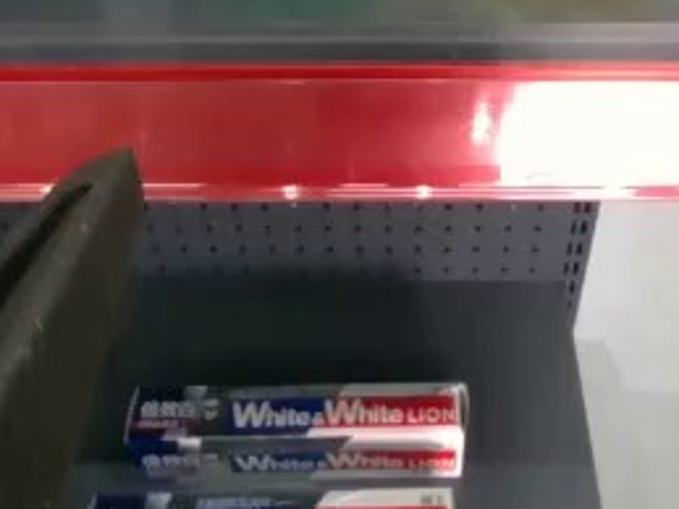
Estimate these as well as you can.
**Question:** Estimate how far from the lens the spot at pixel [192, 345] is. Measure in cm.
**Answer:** 70.5cm

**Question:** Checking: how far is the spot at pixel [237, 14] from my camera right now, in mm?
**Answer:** 272mm

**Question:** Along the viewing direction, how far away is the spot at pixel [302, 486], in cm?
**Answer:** 59.5cm

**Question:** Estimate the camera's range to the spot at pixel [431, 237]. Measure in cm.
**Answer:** 70.6cm

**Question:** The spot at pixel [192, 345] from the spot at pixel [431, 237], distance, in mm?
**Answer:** 211mm

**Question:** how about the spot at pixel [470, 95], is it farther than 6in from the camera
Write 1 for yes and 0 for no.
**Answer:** 1

